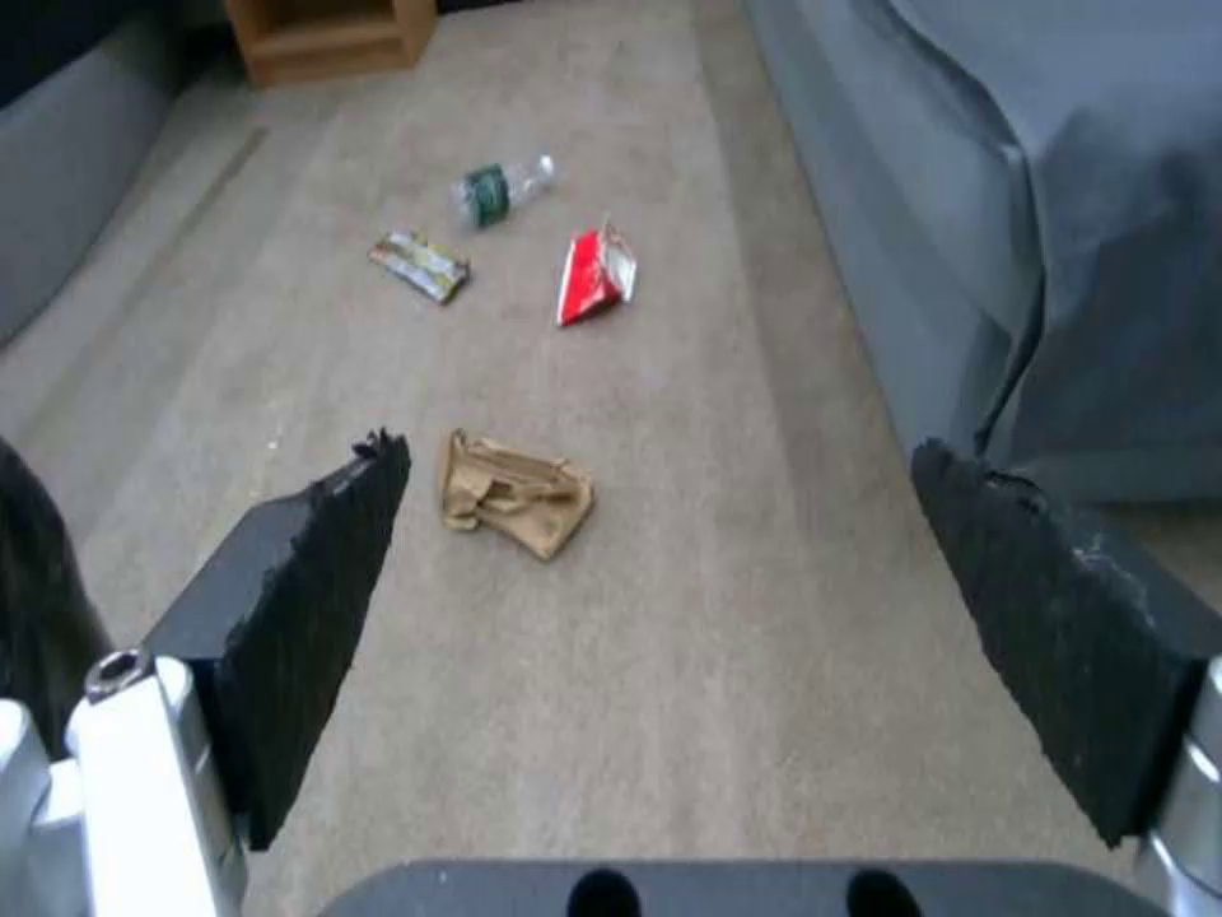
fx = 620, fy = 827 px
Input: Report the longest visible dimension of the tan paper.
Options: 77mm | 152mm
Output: 152mm
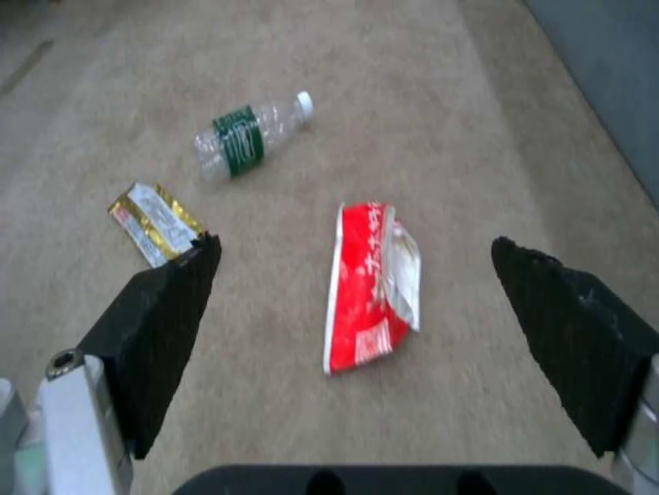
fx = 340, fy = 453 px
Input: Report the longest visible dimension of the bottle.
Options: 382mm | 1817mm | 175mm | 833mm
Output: 175mm
